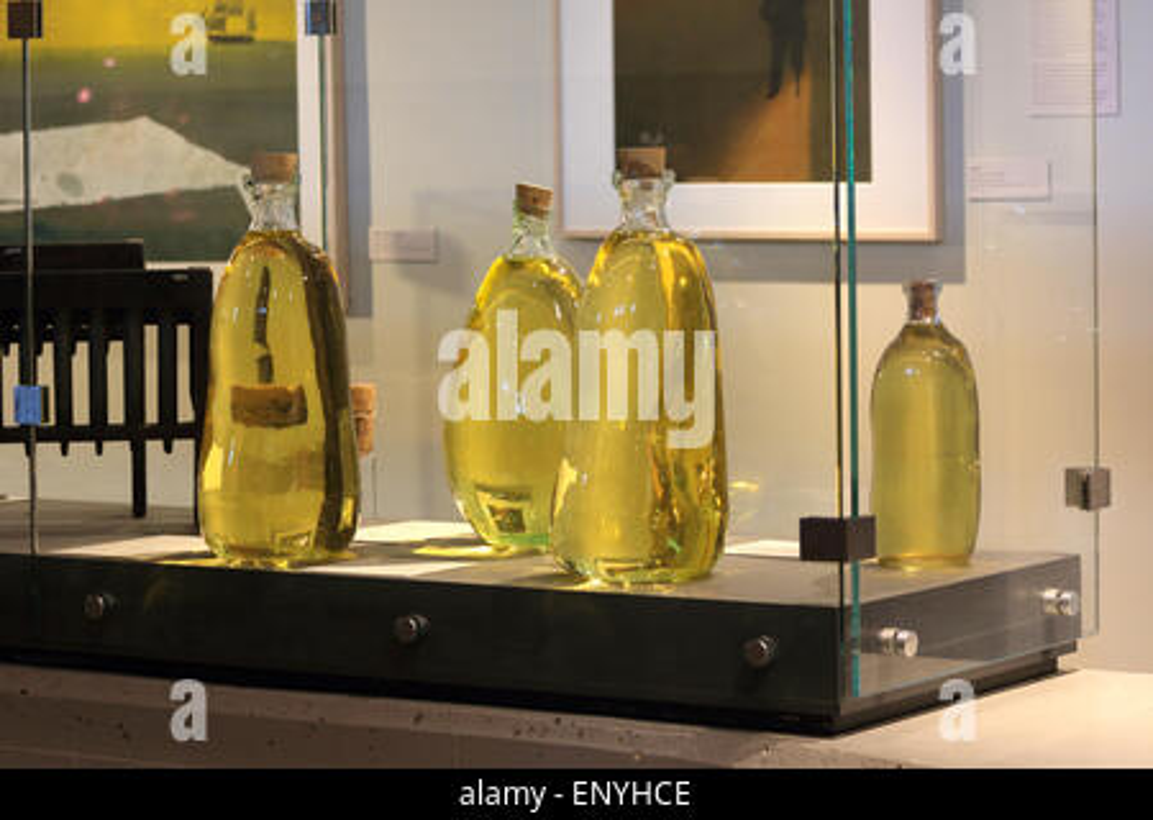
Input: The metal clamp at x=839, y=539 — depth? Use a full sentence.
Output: Relative to the camera, the metal clamp at x=839, y=539 sits at a depth of 2.51 m.
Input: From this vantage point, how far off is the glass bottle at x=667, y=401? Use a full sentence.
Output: From where the picture was taken, the glass bottle at x=667, y=401 is about 2.60 m away.
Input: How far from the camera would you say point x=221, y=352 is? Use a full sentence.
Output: Point x=221, y=352 is at a depth of 2.74 m.
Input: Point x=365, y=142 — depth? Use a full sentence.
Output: From where the picture was taken, point x=365, y=142 is about 2.80 m away.
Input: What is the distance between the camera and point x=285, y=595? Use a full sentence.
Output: The depth of point x=285, y=595 is 2.74 m.
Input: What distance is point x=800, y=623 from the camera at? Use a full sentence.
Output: In this image, the depth of point x=800, y=623 is roughly 2.53 m.
